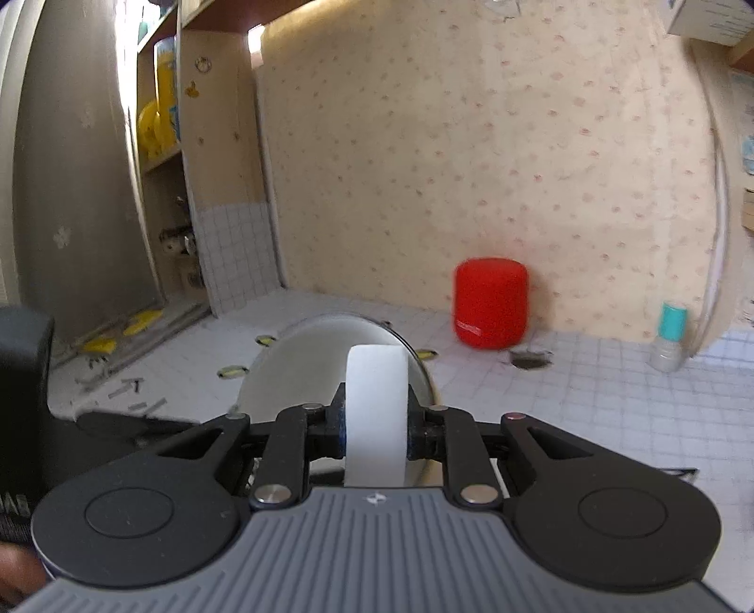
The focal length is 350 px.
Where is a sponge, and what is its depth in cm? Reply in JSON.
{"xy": [376, 415], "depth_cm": 9.7}
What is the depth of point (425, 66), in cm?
30.2
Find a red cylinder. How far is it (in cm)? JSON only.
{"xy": [490, 302], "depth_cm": 30.5}
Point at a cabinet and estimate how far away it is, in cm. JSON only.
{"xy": [224, 134], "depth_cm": 42.7}
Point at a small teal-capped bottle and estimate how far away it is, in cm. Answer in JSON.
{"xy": [671, 335], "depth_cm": 22.4}
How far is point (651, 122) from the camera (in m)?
0.202
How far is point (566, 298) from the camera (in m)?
0.321
